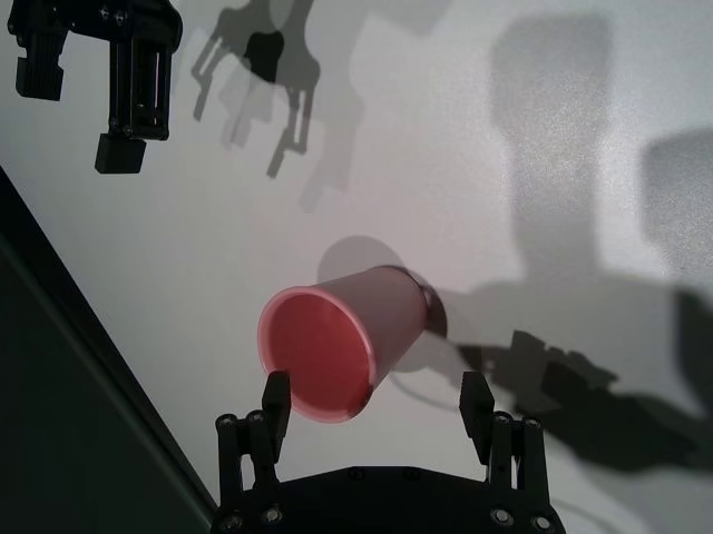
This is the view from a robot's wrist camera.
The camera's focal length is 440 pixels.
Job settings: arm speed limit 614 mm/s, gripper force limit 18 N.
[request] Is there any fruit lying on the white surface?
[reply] No, there isn't.
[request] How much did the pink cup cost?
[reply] Can't tell from the photo.
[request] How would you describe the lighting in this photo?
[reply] The lighting is uneven and fairly dim, with strong dark shadows cast across the pale surface.
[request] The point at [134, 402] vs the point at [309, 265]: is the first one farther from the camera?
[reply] yes
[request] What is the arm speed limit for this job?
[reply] The arm speed limit is 614 mm/s.
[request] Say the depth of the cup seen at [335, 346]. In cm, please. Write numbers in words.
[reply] twenty-five centimetres
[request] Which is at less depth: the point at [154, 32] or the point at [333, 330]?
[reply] the point at [154, 32]
